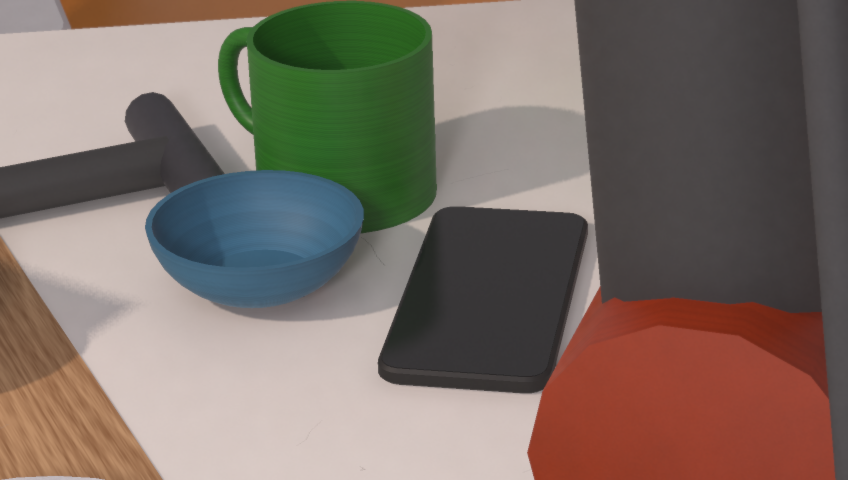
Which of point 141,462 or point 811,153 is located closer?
point 811,153

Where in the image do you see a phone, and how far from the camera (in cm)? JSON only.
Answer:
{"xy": [486, 301], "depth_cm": 97.4}

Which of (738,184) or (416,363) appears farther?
(416,363)

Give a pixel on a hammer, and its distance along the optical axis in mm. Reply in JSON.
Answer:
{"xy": [115, 166], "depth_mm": 1076}

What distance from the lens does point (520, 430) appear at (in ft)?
2.940

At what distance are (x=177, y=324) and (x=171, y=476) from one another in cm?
12.1

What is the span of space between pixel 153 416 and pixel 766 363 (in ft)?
1.259

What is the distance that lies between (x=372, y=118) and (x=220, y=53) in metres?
0.115

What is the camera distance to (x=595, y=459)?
2.045 feet

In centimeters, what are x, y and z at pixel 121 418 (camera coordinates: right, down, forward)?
(-12.5, 7.4, 91.1)

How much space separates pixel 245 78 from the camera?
4.000ft

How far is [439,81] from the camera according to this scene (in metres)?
1.208

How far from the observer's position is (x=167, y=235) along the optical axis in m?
1.010

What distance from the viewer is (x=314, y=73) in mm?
1014

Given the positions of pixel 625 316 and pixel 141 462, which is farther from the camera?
pixel 141 462

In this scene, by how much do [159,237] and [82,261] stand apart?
0.178 ft

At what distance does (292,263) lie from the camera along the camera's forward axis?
3.138ft

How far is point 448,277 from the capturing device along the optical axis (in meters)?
0.994

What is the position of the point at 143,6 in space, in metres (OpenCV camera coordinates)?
(-0.402, -0.335, 3.164)
